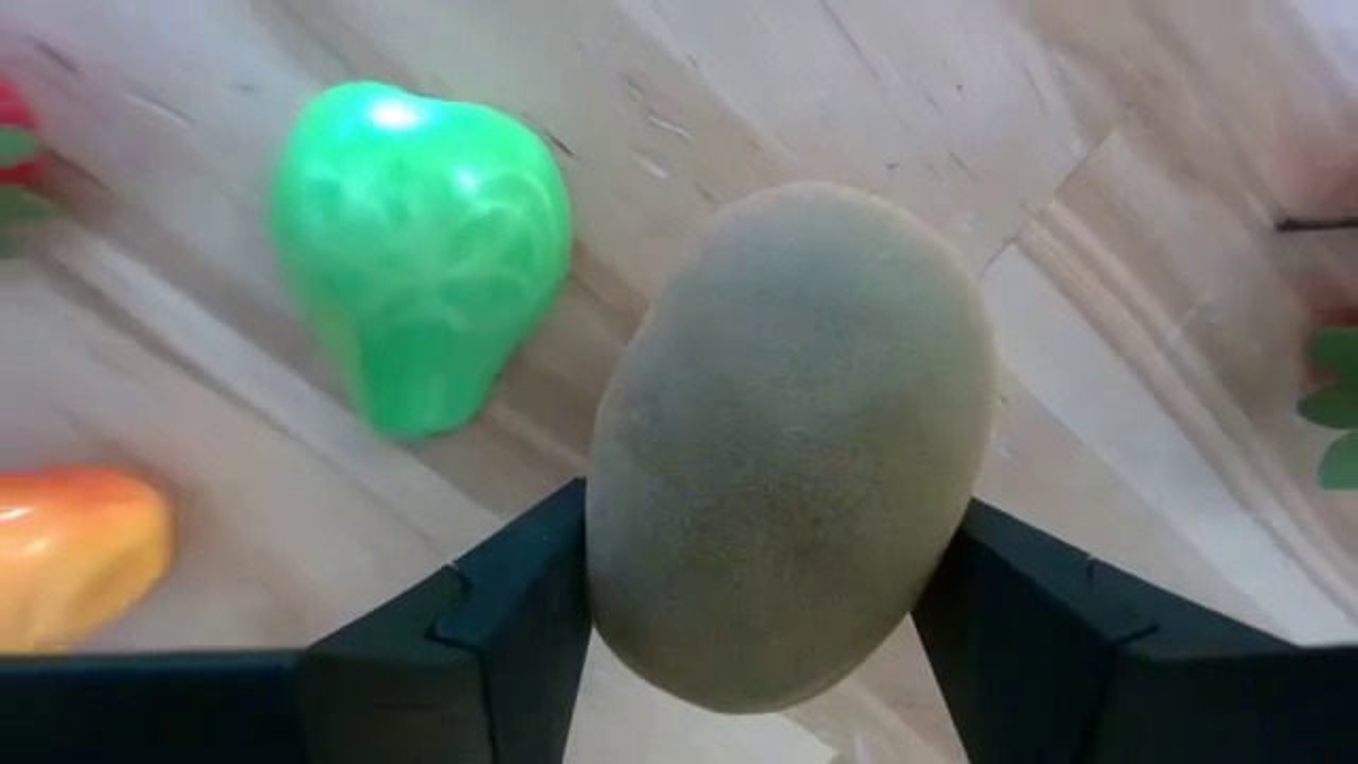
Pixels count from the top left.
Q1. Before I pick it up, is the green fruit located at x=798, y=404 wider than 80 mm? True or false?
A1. false

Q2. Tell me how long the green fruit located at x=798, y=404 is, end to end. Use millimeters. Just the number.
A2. 65

